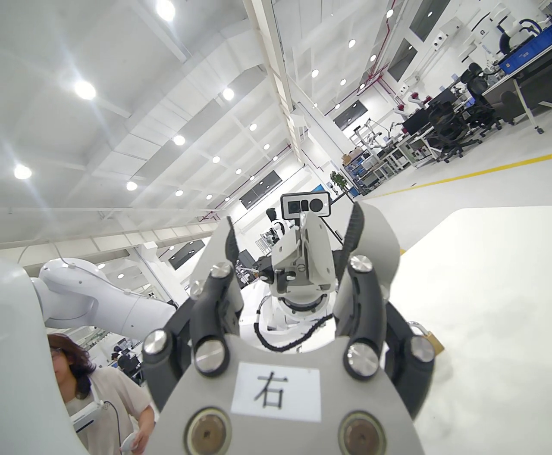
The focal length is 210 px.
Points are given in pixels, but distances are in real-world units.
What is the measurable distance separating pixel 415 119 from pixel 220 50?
13.270ft

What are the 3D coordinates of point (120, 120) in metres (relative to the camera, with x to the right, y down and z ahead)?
(-2.541, -1.505, 3.064)

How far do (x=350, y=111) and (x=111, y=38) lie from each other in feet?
20.006

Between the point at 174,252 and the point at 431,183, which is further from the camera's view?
the point at 174,252

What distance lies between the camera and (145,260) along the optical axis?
4973mm

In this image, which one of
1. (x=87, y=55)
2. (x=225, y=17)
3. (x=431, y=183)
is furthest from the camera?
(x=431, y=183)

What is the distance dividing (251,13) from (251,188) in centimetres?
447.7

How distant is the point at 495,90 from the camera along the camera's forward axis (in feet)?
9.026

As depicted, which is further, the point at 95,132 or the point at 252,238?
the point at 252,238

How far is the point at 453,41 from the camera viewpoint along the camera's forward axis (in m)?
4.615

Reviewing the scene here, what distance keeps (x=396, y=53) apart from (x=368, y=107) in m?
1.827

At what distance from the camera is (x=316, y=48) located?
4.268 metres

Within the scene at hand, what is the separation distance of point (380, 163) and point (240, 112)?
409.5 cm

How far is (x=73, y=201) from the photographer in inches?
135.66

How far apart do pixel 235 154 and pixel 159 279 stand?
383.2 centimetres

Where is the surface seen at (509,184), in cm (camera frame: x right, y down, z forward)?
(210.0, -29.2, 176.8)

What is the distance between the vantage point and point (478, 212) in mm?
479

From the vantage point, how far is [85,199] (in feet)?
11.731

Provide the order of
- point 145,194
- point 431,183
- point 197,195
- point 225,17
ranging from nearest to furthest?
point 225,17
point 431,183
point 145,194
point 197,195

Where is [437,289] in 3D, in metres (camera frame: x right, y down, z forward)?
(0.301, 0.142, 0.384)

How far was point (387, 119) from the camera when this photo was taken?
6.092m

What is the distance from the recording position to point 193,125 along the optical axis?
13.079 feet
